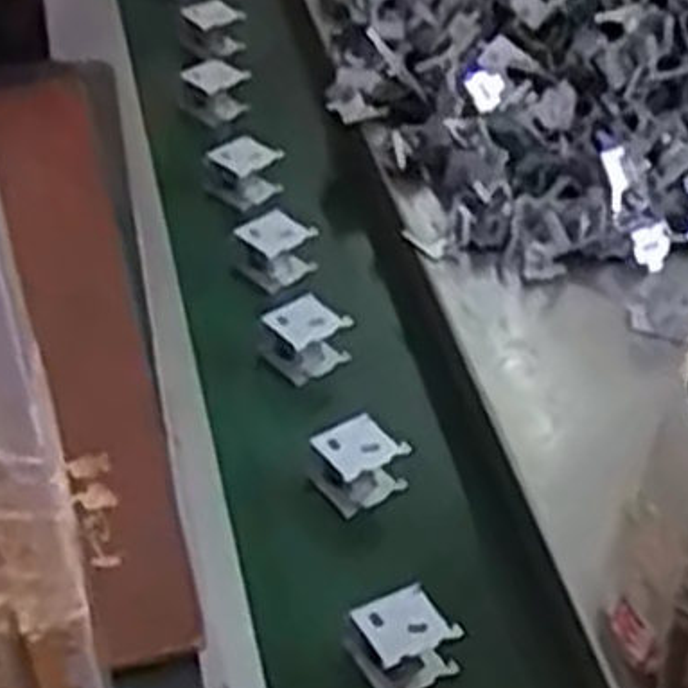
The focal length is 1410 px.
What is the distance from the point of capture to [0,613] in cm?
33.9

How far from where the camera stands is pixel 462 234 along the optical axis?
0.68 meters

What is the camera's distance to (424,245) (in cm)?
68.4

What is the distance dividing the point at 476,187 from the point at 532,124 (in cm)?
5.7

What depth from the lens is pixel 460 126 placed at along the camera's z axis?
0.73m

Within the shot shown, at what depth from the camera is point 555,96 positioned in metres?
0.75

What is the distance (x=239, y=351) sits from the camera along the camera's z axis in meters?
0.66

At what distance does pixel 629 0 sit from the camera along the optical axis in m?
0.77

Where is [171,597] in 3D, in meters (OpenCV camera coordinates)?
(-0.062, 0.090, 0.499)

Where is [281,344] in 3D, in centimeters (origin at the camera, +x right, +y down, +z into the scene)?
(-2.9, 0.0, 66.3)

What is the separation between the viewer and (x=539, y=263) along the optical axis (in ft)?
2.20

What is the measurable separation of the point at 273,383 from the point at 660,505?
9.79 inches

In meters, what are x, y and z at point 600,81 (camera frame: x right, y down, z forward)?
(0.133, -0.135, 0.744)

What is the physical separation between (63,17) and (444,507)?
488mm

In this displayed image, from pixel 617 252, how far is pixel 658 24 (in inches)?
5.78

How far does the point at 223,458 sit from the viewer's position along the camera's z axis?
59.6 centimetres
